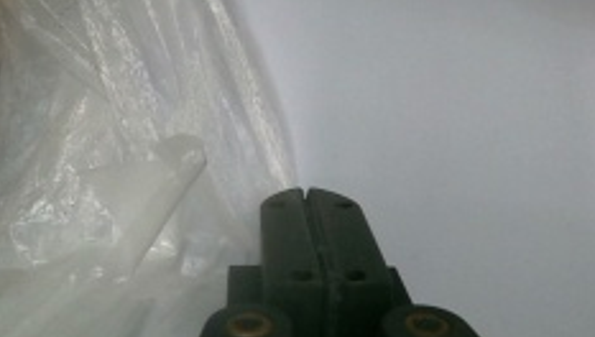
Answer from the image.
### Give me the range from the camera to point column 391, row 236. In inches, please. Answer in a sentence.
From where the picture was taken, point column 391, row 236 is about 5.0 inches away.

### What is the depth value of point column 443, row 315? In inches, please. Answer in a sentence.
Point column 443, row 315 appears at a camera distance of 3.0 inches.

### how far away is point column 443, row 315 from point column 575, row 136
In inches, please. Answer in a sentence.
Point column 575, row 136 and point column 443, row 315 sit about 3.4 inches from each other.

